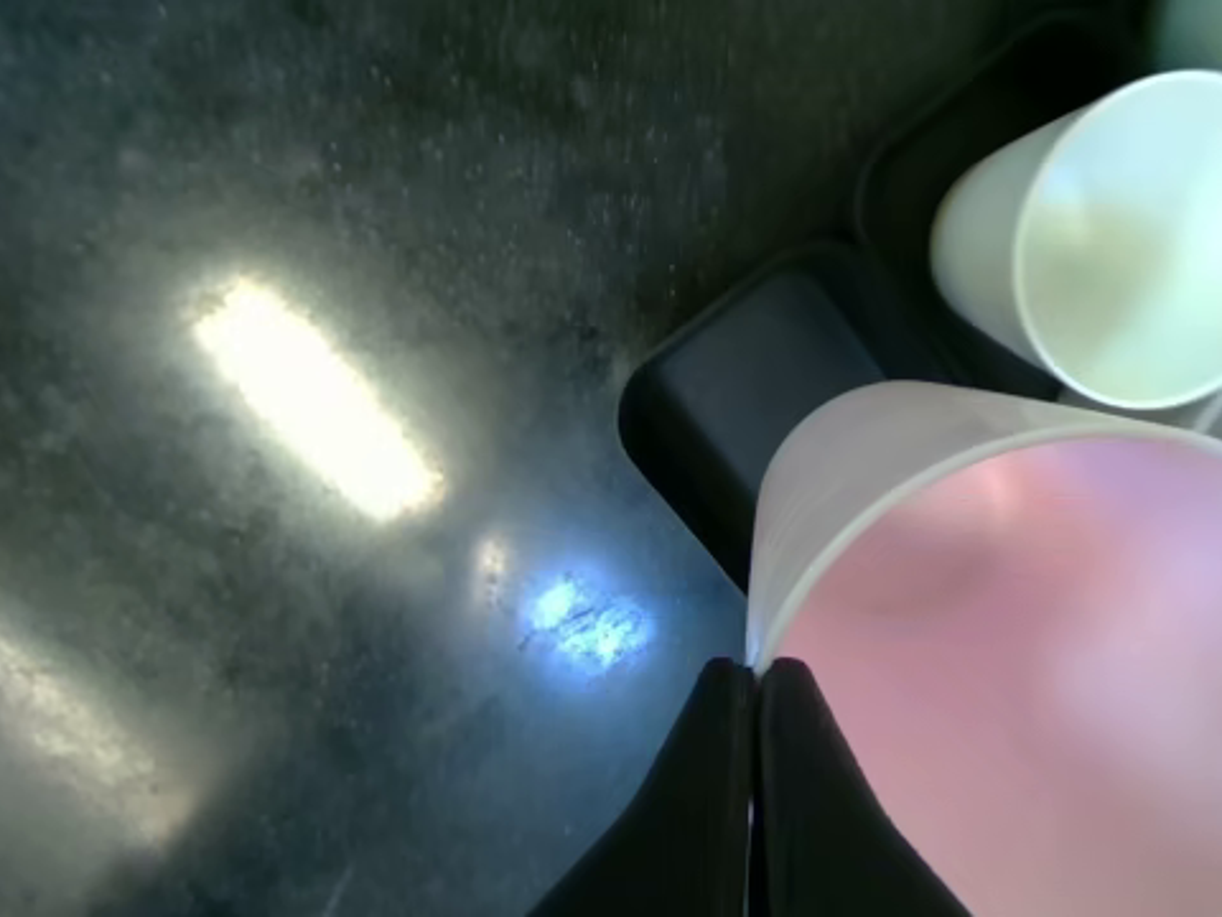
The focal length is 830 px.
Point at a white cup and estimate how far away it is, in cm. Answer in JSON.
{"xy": [1103, 309], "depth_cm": 22.7}
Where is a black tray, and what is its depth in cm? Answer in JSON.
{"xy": [805, 334], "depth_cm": 27.5}
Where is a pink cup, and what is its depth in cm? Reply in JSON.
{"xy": [1075, 620], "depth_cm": 15.2}
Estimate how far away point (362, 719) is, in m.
0.280
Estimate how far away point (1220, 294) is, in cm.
21.1
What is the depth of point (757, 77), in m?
0.258
